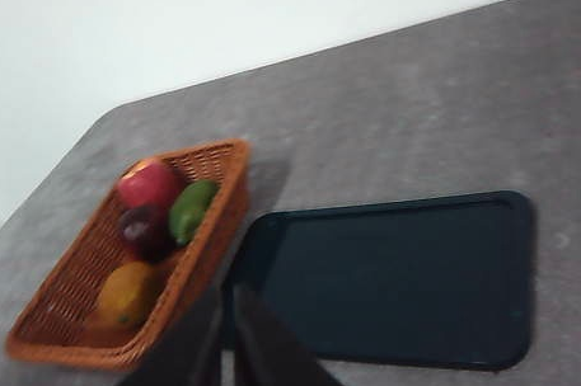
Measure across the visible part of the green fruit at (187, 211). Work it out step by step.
Physical size ~ 7.0 cm
Edges: (174, 238), (203, 180)
Apparent size = sqrt((203 - 174)**2 + (238 - 180)**2) = 65 px
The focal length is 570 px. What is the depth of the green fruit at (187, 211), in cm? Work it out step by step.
Distance from the camera = focal length * physical size / apparent size = 570 * 7.0 / 65 = 61.4 cm
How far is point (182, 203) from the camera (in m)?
0.60
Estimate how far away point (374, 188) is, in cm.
56.6
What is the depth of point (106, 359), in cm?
47.1
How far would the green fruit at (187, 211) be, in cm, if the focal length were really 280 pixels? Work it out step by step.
Distance from the camera = focal length * physical size / apparent size = 280 * 7.0 / 65 = 30.2 cm
